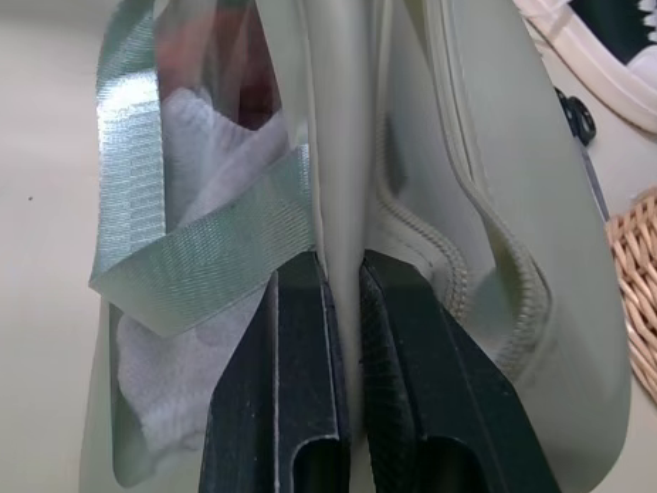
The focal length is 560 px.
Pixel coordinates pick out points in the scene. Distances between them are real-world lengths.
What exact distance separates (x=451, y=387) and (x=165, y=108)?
14.6 centimetres

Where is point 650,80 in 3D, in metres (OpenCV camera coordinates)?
(0.321, -0.167, 0.586)

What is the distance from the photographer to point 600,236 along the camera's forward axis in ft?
0.374

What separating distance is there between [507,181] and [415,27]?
37 mm

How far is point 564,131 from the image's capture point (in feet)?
0.403

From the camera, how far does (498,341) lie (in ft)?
0.315

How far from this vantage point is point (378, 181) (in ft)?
0.328

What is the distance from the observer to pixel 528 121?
0.387 feet

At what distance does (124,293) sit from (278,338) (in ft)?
0.277

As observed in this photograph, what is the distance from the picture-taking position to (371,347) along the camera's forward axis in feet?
0.251

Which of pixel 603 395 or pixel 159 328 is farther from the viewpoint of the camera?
pixel 159 328

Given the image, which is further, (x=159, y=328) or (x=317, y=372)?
(x=159, y=328)

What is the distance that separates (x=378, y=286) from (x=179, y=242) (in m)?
0.066

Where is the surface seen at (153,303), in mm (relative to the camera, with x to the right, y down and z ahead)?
(-44, 14, 138)

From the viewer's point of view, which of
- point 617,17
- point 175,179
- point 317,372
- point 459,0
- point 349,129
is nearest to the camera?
point 317,372

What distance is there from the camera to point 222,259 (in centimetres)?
12.4

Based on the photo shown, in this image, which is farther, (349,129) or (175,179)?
(175,179)

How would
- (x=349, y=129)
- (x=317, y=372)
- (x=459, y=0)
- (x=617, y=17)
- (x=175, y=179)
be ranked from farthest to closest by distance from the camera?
(x=617, y=17) > (x=175, y=179) > (x=459, y=0) > (x=349, y=129) > (x=317, y=372)

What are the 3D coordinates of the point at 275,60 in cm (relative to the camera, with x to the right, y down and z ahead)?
(-1.1, -3.8, 11.4)

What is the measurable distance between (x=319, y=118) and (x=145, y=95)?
105mm

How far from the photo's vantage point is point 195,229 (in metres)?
0.125

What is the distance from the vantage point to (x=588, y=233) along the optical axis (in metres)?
0.112

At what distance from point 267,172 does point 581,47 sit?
0.593 m
